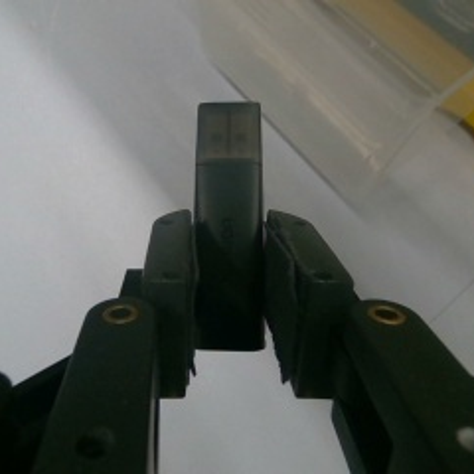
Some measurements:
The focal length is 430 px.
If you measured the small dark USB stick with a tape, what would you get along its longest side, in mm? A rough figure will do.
about 52 mm
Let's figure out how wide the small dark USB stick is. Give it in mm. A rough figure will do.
about 14 mm
